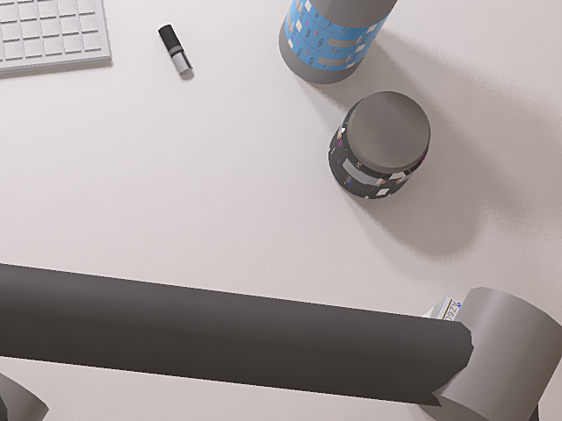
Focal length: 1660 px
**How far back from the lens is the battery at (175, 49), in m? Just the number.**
1.63

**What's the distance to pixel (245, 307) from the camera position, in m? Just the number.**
1.10

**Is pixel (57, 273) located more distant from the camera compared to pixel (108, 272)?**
No.

